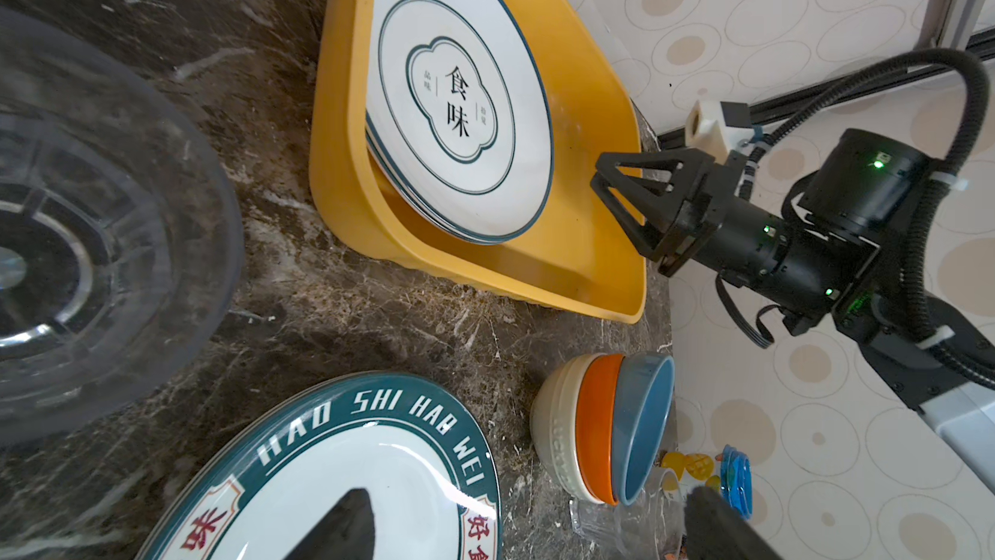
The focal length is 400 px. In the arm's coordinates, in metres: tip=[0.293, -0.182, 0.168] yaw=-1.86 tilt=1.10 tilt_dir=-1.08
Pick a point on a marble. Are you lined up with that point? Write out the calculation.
Marble: pixel (63, 504)
Going straight down, the gripper lands at: (262, 453)
Error right in the picture ≈ -0.052 m
Error up in the picture ≈ -0.011 m
Picture right, in the arm's axes = (cos(yaw), sin(yaw)) = (cos(-1.86), sin(-1.86)) = (-0.285, -0.958)
Picture up, in the arm's axes = (-sin(yaw), cos(yaw)) = (0.958, -0.285)
Move = error right × picture right + error up × picture up = -0.052 × (-0.285, -0.958) + (-0.011) × (0.958, -0.285) = (0.004, 0.053) m
Target = tip + move = (0.293, -0.182) + (0.004, 0.053) = (0.297, -0.129) m
Length of the move = √(0.004² + 0.053²) = 0.053 m
Lined up (within 0.02 m)? 0.053 ≥ 0.02, so no
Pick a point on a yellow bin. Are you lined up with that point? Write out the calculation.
Yellow bin: pixel (571, 264)
Going straight down, the gripper lands at: (262, 453)
Error right in the picture ≈ 0.302 m
Error up in the picture ≈ 0.142 m
Picture right, in the arm's axes = (cos(yaw), sin(yaw)) = (cos(-1.86), sin(-1.86)) = (-0.285, -0.958)
Picture up, in the arm's axes = (-sin(yaw), cos(yaw)) = (0.958, -0.285)
Move = error right × picture right + error up × picture up = 0.302 × (-0.285, -0.958) + 0.142 × (0.958, -0.285) = (0.050, -0.330) m
Target = tip + move = (0.293, -0.182) + (0.050, -0.330) = (0.343, -0.512) m
Length of the move = √(0.050² + (-0.330)²) = 0.334 m
Lined up (within 0.02 m)? 0.334 ≥ 0.02, so no
